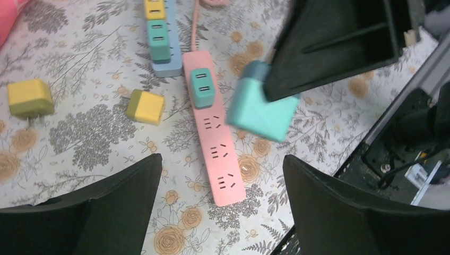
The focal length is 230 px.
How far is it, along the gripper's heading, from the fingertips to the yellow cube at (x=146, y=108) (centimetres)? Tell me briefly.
That'd be 14.4cm.

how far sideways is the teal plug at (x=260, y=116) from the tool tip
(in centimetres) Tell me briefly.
Roughly 2.4cm to the right for the teal plug at (x=260, y=116).

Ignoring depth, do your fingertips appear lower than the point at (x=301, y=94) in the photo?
Yes.

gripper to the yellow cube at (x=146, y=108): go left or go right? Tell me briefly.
The answer is left.

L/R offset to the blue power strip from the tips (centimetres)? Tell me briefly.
Probably 8.2cm to the left.

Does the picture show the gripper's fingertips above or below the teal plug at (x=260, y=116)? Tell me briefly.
In the picture, the gripper's fingertips are below the teal plug at (x=260, y=116).

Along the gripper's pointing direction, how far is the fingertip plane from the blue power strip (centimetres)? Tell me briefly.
It's 20.3cm.

